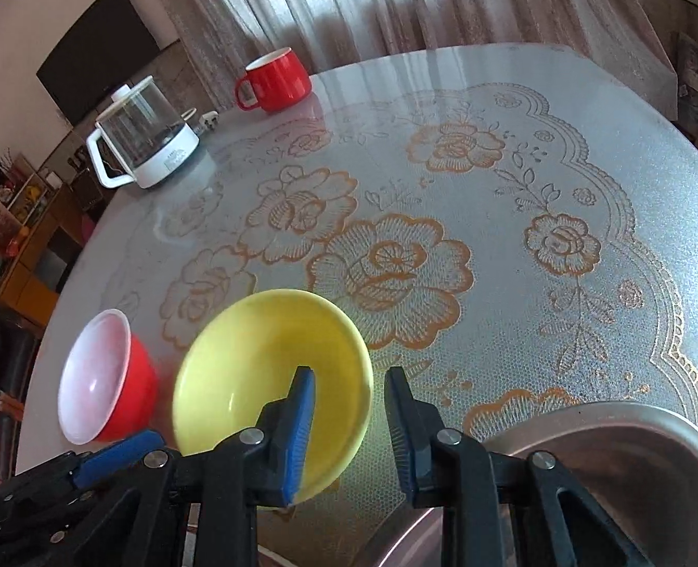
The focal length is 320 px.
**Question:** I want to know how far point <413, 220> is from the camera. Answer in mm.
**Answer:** Around 233 millimeters.

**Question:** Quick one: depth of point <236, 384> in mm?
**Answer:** Around 185 millimeters.

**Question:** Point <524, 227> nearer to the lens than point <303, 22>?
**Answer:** Yes.

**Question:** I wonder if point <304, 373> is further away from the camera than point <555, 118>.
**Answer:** No.

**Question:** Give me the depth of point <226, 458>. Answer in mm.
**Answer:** Around 68 millimeters.

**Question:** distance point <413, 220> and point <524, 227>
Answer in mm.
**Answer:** Around 83 millimeters.

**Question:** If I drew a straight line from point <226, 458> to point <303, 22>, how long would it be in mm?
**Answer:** Around 1673 millimeters.

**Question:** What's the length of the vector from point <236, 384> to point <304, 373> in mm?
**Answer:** Around 93 millimeters.

